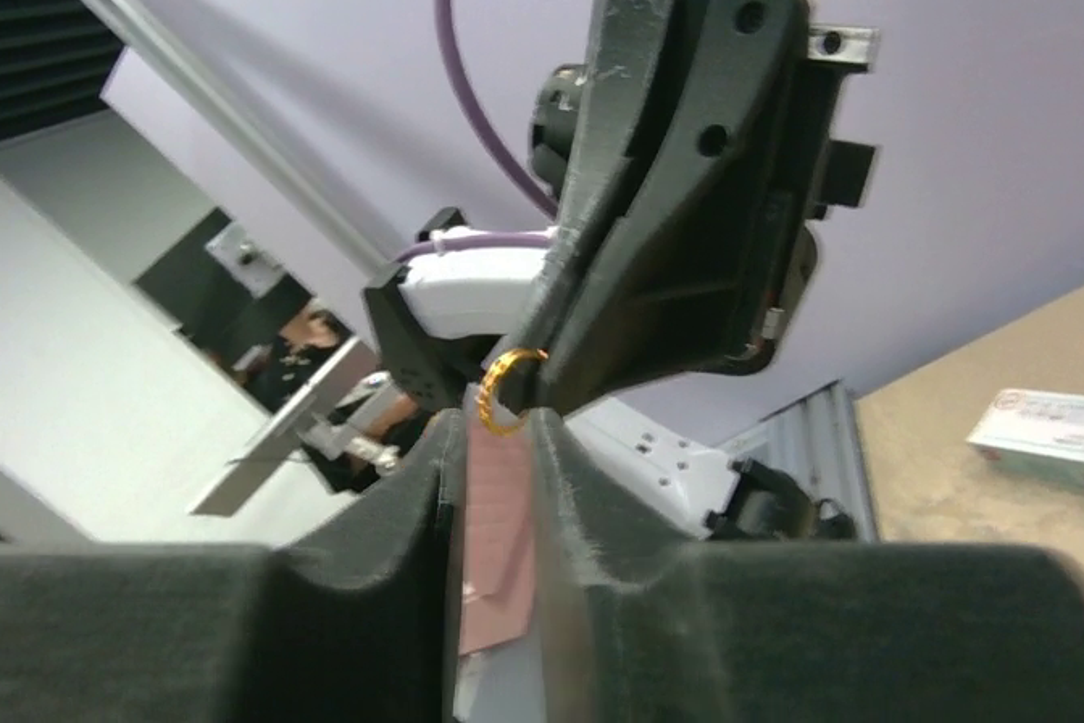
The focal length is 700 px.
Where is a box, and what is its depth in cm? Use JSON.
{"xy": [1083, 441], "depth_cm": 45.0}
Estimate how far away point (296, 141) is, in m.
0.794
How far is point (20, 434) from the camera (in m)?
2.412
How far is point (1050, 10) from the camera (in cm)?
52.4
